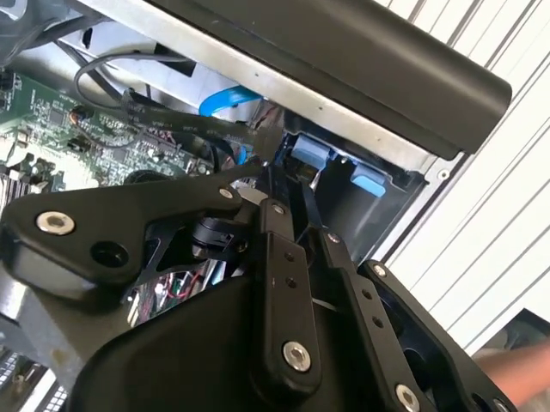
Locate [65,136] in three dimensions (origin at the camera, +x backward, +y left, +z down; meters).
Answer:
(-0.301, 0.185, -0.060)

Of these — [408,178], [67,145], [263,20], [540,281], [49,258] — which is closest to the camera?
[49,258]

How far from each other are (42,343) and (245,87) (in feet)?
0.372

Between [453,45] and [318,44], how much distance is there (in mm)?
204

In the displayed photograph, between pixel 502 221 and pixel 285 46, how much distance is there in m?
0.315

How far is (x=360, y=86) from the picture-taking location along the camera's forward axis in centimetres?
13.2

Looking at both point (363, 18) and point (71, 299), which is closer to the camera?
point (71, 299)

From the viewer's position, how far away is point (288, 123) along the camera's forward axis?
0.155 metres

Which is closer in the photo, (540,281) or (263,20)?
(263,20)

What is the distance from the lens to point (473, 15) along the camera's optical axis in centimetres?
26.0

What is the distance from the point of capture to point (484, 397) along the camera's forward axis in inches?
3.13

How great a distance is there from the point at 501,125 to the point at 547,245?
148 mm

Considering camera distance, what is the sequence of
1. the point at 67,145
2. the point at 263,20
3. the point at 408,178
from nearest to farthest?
the point at 263,20
the point at 408,178
the point at 67,145

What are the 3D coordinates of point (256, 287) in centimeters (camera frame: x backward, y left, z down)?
(-8.5, 0.4, 2.1)

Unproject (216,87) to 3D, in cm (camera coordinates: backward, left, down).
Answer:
(-20.1, 3.4, -7.0)

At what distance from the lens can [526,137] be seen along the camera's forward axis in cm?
29.8

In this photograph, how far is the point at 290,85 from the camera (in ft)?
0.439

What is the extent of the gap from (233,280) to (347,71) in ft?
0.299

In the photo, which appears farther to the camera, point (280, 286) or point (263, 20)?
point (263, 20)

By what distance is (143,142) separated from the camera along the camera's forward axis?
29.8 cm

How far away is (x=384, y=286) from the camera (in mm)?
112

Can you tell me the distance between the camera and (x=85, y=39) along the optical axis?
19.3 cm

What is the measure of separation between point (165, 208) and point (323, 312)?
0.051 meters
